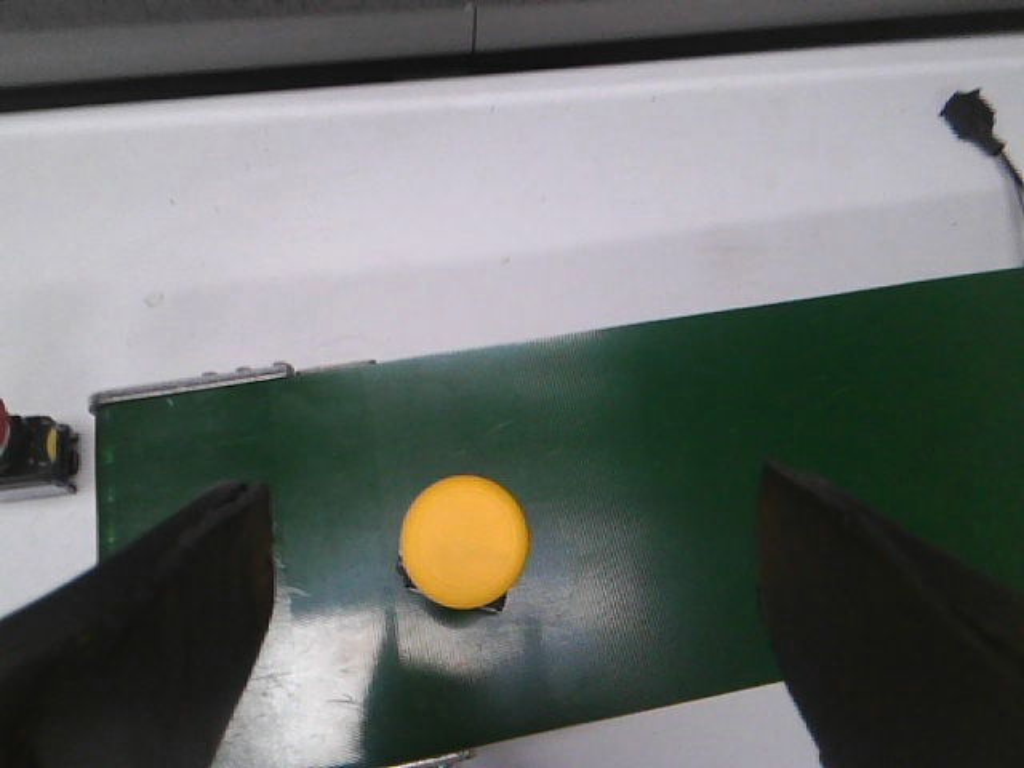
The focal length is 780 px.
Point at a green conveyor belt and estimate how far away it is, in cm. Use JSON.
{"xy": [631, 436], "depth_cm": 32.1}
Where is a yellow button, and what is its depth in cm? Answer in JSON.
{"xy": [464, 548], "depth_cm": 21.8}
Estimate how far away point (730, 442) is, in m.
0.32
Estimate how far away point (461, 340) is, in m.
0.40
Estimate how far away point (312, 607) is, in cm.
29.0
